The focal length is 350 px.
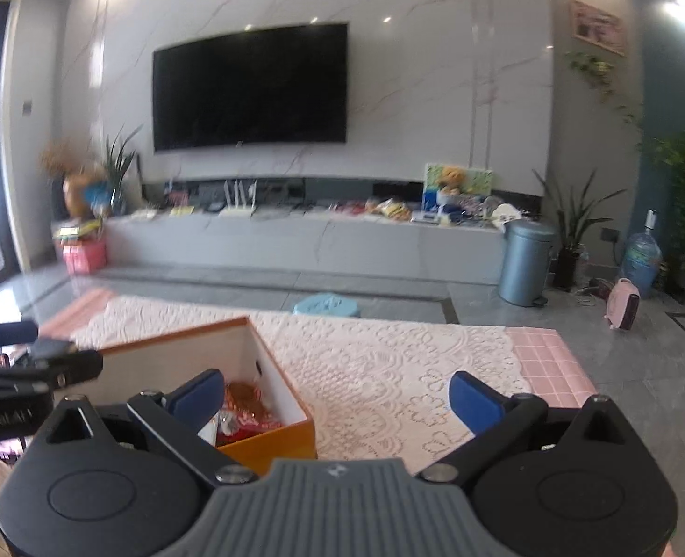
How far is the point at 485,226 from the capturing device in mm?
1700

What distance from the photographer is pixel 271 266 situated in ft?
6.14

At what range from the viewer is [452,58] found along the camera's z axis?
5.074 ft

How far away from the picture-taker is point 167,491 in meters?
0.05

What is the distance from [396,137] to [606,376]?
1530mm

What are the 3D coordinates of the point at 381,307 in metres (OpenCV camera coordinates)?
(0.171, 0.126, 1.557)

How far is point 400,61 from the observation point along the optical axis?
1.59 m

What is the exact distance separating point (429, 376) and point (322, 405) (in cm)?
17.7

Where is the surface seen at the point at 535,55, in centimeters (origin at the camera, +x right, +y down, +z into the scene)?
(108.6, -126.2, 146.0)

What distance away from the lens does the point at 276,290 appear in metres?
1.69

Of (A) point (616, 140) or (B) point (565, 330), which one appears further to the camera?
(A) point (616, 140)

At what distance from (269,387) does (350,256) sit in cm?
139.6

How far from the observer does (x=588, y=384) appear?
482mm

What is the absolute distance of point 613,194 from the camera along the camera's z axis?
159.6 cm

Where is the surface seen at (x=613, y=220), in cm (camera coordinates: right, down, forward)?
(176.7, -39.0, 176.1)

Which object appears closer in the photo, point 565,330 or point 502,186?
point 565,330

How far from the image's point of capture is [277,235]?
179.9 cm

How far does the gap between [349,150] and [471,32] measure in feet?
3.24

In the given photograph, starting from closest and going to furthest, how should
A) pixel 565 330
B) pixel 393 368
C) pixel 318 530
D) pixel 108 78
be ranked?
1. pixel 318 530
2. pixel 393 368
3. pixel 565 330
4. pixel 108 78

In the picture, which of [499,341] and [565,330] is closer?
[499,341]

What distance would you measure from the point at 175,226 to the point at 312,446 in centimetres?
183.6

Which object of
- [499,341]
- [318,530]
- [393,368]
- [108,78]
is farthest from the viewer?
[108,78]

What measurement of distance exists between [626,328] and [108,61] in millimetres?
3455
